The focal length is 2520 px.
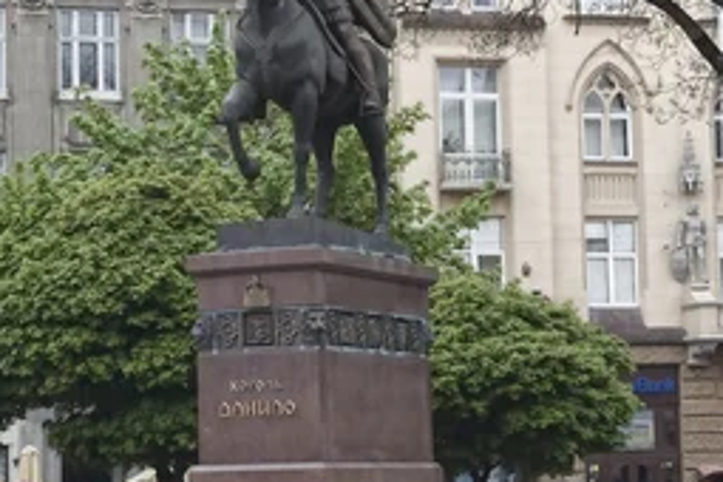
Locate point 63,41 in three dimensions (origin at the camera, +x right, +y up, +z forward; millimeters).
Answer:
(-6202, 4162, 52234)

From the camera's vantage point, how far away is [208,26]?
5282cm

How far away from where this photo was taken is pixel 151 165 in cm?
3820

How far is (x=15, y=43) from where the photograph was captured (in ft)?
170

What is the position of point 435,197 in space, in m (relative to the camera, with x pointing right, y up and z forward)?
(1.56, 0.93, 53.30)

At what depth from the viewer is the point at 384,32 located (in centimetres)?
2287

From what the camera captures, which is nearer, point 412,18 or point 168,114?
point 412,18

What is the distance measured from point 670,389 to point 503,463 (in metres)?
11.3

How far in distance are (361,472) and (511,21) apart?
30.8 feet

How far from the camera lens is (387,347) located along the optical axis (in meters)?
21.9

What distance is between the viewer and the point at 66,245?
1437 inches

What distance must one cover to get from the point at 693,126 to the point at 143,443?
2186 centimetres

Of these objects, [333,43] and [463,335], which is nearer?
[333,43]

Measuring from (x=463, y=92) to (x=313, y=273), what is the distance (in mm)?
33427

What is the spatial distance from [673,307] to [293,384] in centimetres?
3413

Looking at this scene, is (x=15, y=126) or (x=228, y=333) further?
(x=15, y=126)

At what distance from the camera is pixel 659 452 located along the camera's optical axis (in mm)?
53765

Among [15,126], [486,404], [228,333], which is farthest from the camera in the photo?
[15,126]

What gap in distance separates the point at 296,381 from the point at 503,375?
21.1 metres

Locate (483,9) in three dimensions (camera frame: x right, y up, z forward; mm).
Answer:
(2645, 5013, 54570)

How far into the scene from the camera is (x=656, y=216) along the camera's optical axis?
2136 inches

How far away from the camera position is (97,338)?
3595 cm

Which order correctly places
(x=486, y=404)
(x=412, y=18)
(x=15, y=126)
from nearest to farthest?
(x=412, y=18), (x=486, y=404), (x=15, y=126)
